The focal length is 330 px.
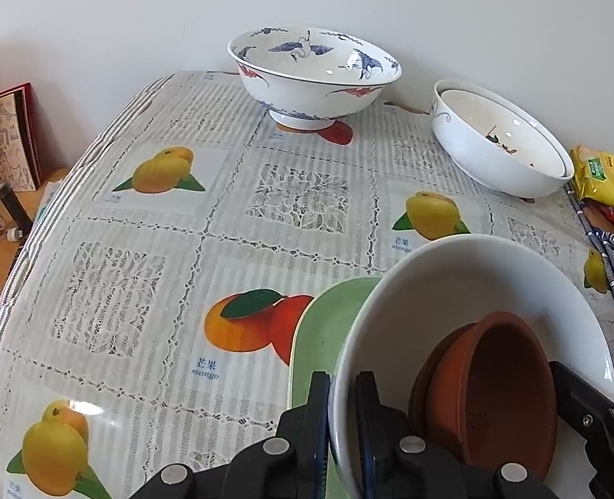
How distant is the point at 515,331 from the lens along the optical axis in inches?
4.06

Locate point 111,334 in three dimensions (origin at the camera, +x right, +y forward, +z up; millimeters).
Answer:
(-129, 184, -50)

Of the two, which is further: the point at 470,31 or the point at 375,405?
the point at 470,31

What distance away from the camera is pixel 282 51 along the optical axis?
0.359 meters

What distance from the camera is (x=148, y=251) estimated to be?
22.4 centimetres

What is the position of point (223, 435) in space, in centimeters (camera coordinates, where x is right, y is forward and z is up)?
(-4.9, 16.0, -10.1)

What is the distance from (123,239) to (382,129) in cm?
29.9

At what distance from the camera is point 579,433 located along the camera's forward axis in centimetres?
8.2

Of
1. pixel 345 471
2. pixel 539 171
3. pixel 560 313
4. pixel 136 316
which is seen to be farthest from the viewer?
pixel 539 171

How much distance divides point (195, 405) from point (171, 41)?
0.465 meters

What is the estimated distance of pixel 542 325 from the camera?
116 millimetres

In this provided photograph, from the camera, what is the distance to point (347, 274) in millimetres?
236

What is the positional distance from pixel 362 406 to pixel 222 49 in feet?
1.541

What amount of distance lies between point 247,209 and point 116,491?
219 mm

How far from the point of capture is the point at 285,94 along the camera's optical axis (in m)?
0.273

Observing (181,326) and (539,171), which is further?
(539,171)

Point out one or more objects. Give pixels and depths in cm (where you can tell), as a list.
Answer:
- white bowl (454, 290): 11.9 cm
- pale green plate (325, 333)
- fruit-printed tablecloth (131, 258): 21.9 cm

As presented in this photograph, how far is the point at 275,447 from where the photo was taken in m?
0.072
